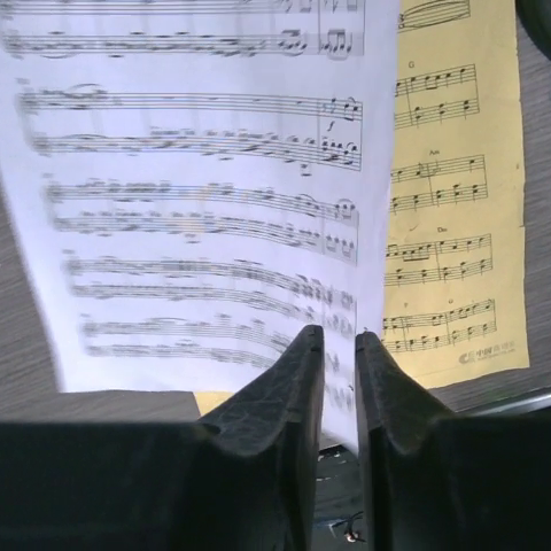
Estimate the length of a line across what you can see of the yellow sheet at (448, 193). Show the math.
True size ≈ 6.7 cm
Endpoints: (392, 193), (525, 193)
Size in the image = 525 − 392 = 133 px
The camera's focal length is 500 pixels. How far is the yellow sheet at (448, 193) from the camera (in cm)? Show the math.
Distance from the camera = focal length × true size ÷ size in the image = 500 × 6.7 ÷ 133 = 25.2 cm
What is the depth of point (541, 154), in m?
0.246
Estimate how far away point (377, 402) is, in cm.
9.0
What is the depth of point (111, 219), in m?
0.262
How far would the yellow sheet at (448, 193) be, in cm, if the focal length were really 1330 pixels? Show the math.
Distance from the camera = focal length × true size ÷ size in the image = 1330 × 6.7 ÷ 133 = 67.0 cm
